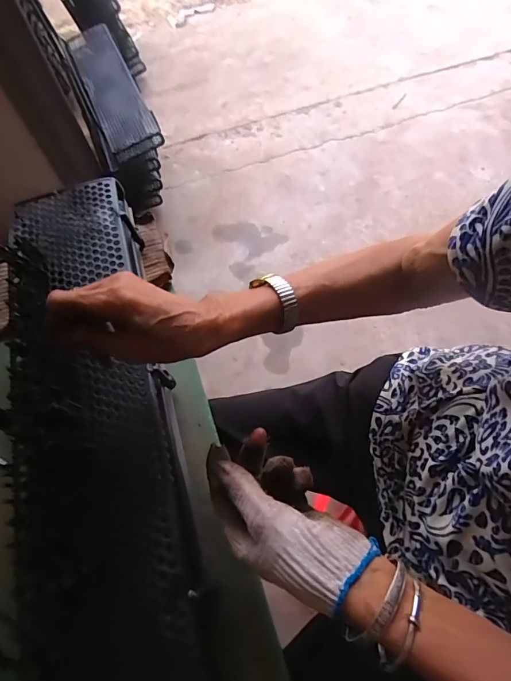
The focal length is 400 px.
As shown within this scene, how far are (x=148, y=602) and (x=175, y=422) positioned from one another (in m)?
0.18

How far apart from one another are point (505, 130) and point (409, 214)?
1.862 feet

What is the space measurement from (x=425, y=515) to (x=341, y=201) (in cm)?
120.6

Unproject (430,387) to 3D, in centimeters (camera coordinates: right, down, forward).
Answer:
(19.0, 5.1, 43.0)

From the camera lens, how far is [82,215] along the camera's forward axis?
50.6cm

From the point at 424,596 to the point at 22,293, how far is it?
464 mm

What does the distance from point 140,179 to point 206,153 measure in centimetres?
30.4

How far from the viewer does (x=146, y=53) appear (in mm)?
2149

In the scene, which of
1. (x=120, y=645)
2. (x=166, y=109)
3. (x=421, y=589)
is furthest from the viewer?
(x=166, y=109)

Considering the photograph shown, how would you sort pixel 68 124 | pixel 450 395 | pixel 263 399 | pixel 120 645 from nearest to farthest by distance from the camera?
pixel 120 645
pixel 450 395
pixel 263 399
pixel 68 124

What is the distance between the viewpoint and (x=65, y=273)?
0.46m

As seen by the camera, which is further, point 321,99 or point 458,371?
point 321,99

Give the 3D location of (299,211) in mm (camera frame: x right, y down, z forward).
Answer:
(153, -444, 1368)

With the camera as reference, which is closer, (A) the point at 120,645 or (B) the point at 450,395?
(A) the point at 120,645

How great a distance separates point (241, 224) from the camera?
4.519 feet

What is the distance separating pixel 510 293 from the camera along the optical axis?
0.914ft

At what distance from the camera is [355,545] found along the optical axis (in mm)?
270

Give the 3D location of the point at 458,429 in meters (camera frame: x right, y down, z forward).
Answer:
(0.191, 0.084, 0.373)

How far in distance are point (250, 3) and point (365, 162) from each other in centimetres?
147.9

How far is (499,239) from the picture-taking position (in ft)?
0.85

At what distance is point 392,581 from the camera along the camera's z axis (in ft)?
0.84

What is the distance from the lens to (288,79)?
1.84 meters

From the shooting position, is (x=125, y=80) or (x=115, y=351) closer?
(x=115, y=351)
